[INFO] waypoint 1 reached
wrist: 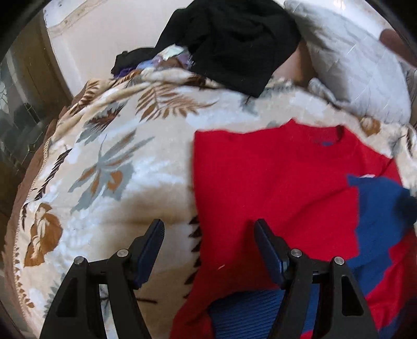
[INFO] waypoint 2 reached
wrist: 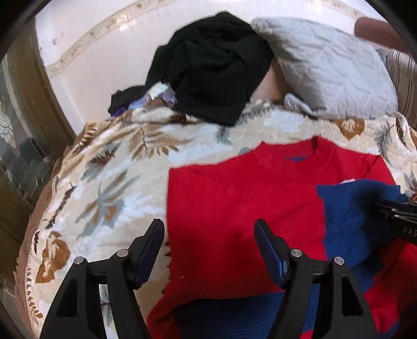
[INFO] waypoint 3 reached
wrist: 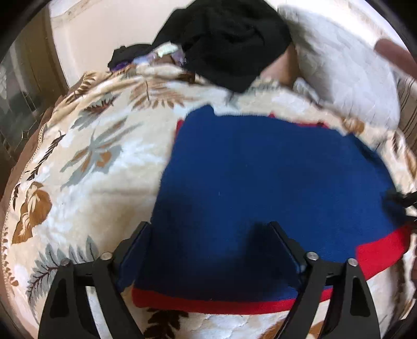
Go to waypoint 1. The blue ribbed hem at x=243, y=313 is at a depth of 4 inches.
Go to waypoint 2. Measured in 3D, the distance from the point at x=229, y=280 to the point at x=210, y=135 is 11 inches.
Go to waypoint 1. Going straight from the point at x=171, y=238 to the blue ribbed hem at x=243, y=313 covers 4 inches.
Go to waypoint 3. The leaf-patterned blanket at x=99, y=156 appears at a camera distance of 8 inches.
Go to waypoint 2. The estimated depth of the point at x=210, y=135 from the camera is 13 inches.
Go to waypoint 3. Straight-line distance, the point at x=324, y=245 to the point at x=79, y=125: 19 inches.
